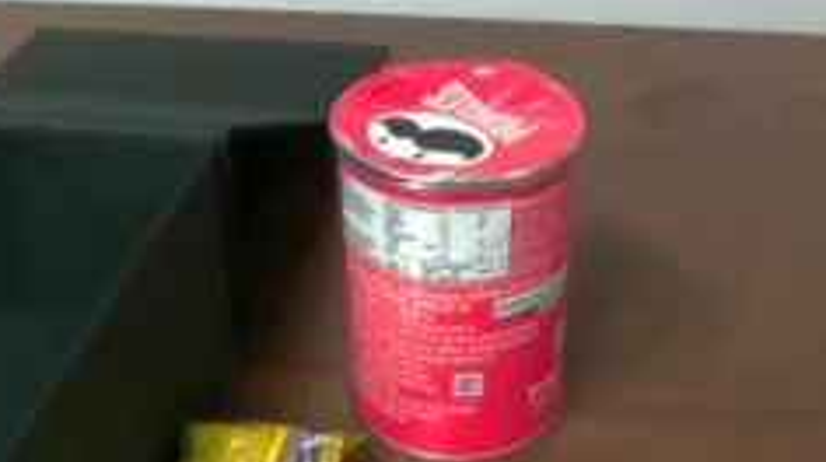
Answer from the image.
In the real world, how long is the container at <456, 134>? Answer in a sentence.
Answer: I'd guess 11.7 centimetres.
I'm wondering whether the container at <456, 134> is less wide than 3 centimetres. Yes or no?
Answer: No
